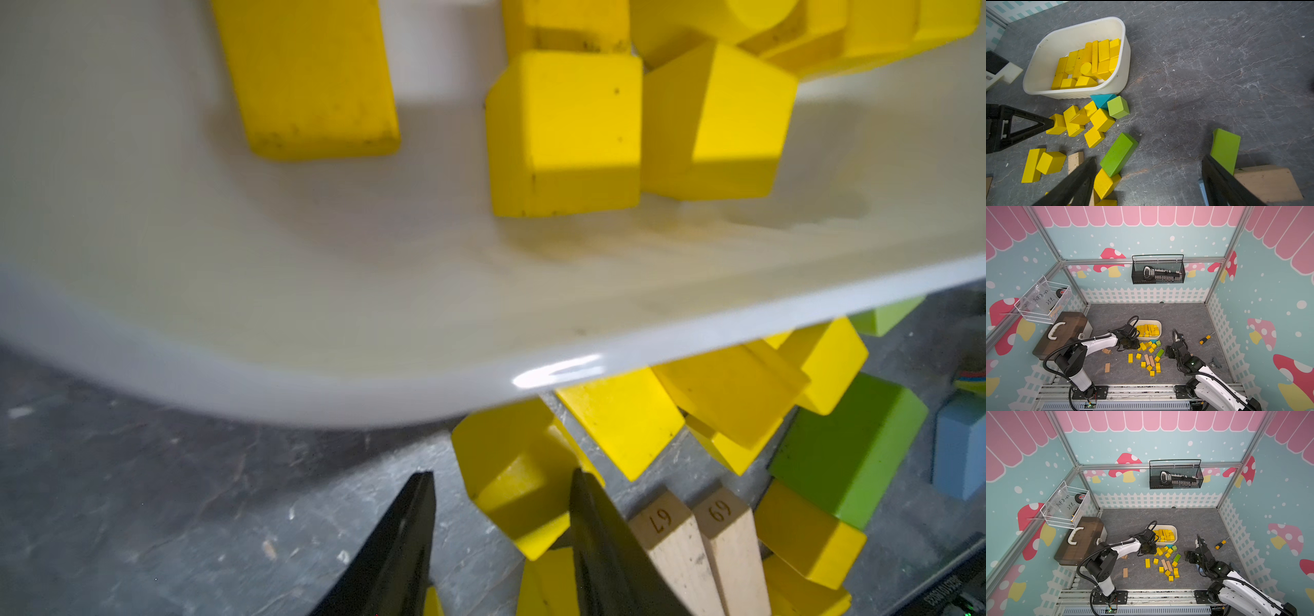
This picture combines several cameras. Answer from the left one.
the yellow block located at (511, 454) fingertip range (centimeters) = 1.8
